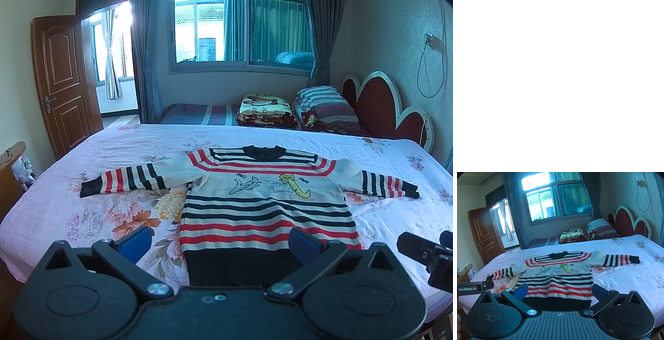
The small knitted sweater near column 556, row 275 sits 56.0 centimetres from the camera.
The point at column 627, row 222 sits 129.9 centimetres from the camera.
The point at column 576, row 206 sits 228.6 centimetres from the camera.
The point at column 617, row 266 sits 51.8 centimetres from the camera.
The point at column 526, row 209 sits 209.1 centimetres from the camera.
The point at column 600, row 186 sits 166.6 centimetres from the camera.
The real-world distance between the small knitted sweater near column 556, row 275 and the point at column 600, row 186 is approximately 240.8 centimetres.
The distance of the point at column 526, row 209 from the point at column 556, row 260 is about 206.7 centimetres.
